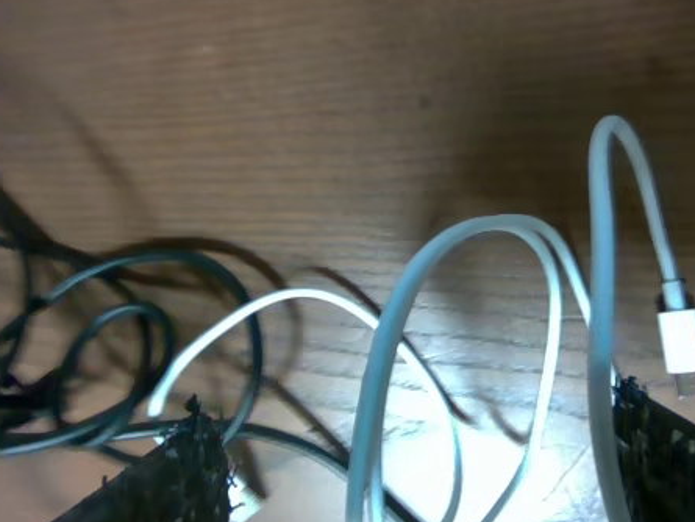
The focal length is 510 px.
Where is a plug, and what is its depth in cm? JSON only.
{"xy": [681, 336], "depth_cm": 14.2}
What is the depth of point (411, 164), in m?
0.156
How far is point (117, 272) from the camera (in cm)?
19.2
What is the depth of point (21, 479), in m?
0.218
